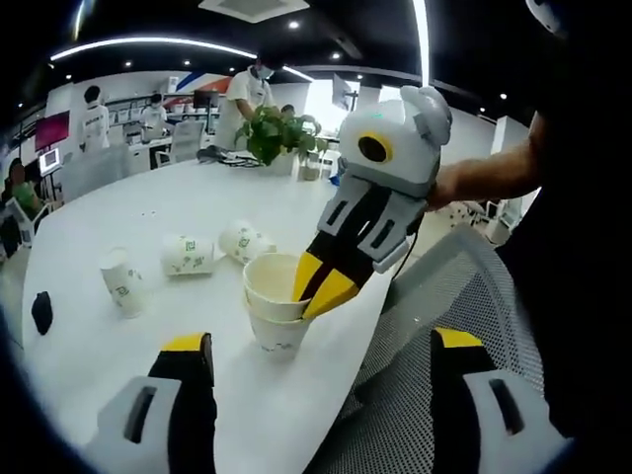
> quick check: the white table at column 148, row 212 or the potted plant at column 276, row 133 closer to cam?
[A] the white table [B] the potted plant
A
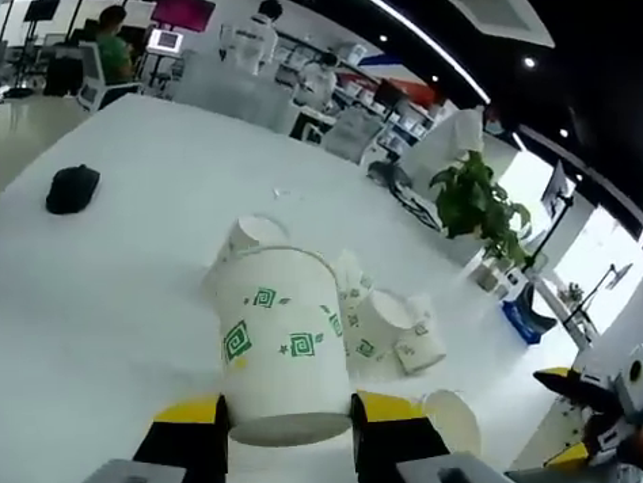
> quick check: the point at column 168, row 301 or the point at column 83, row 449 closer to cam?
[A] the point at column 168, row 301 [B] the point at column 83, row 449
B
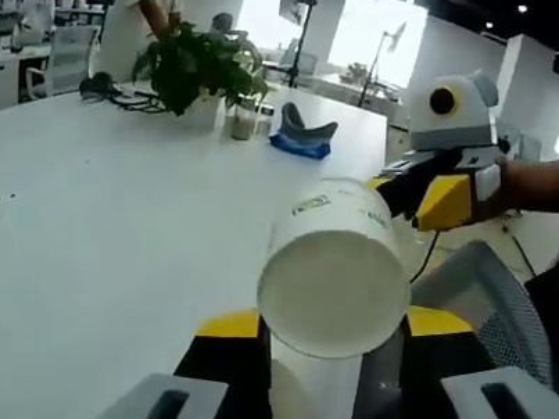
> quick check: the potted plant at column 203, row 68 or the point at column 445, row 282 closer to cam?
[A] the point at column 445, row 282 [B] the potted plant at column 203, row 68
A
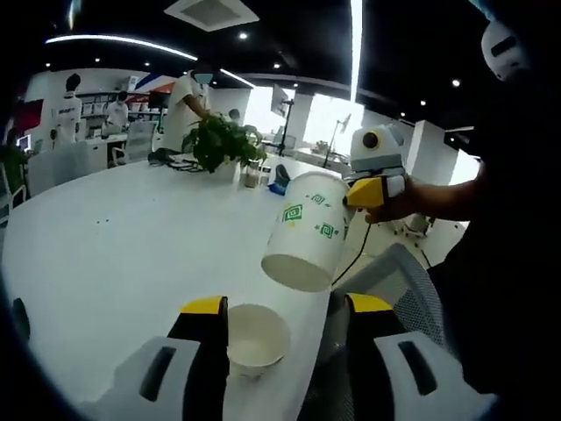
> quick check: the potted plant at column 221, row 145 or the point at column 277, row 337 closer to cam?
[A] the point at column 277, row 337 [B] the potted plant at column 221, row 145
A
